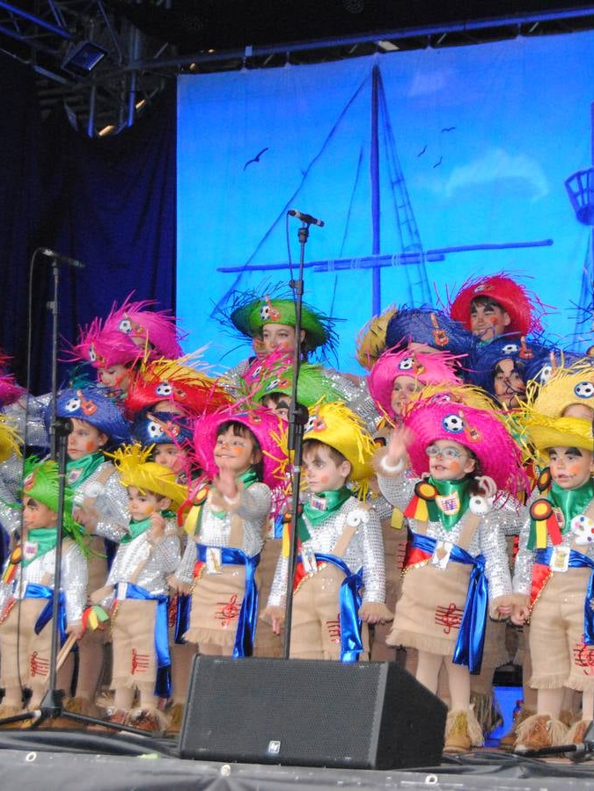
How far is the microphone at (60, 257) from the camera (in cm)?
507.8
